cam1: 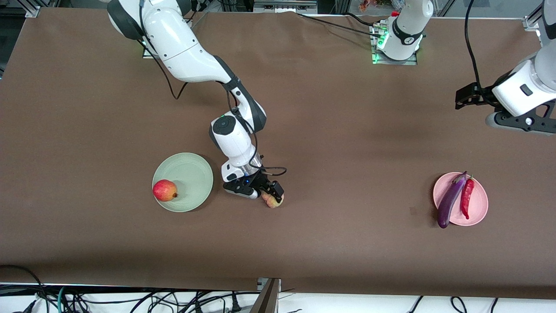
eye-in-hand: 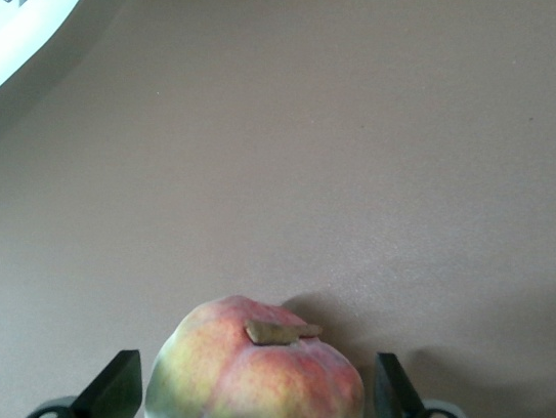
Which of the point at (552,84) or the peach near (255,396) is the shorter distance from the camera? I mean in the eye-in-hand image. peach near (255,396)
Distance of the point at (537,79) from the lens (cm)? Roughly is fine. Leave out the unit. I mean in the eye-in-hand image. 16
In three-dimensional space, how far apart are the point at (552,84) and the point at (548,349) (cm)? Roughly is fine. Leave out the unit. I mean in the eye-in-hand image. 10
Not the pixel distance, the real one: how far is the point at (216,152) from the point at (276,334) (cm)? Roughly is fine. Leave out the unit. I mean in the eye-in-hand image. 13
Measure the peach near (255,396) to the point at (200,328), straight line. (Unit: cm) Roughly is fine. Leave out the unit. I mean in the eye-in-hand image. 3
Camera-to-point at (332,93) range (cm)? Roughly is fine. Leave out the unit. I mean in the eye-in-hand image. 21
